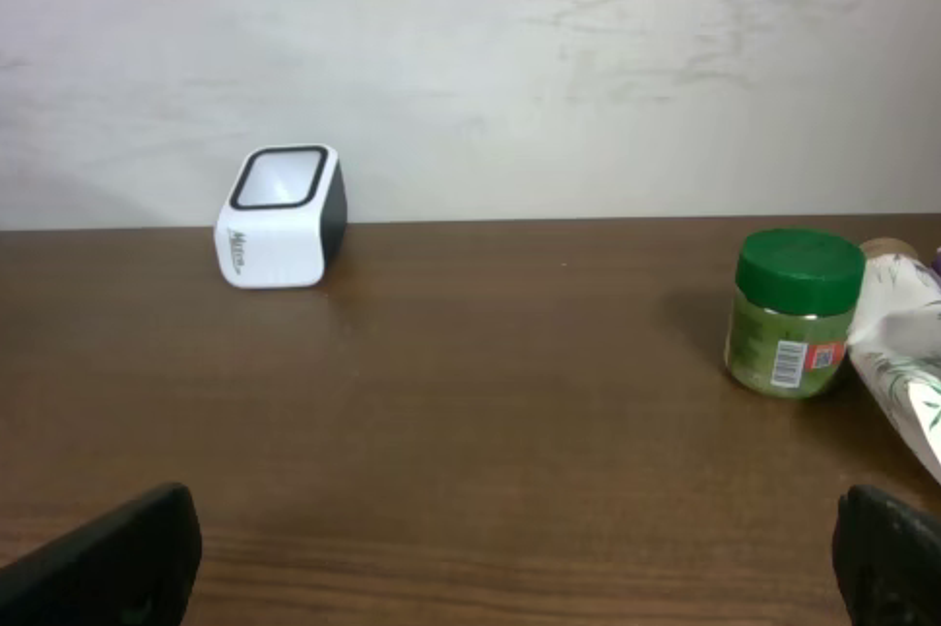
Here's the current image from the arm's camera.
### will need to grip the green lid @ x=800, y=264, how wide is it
6.1 centimetres

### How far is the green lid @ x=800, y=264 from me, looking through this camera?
33.5 centimetres

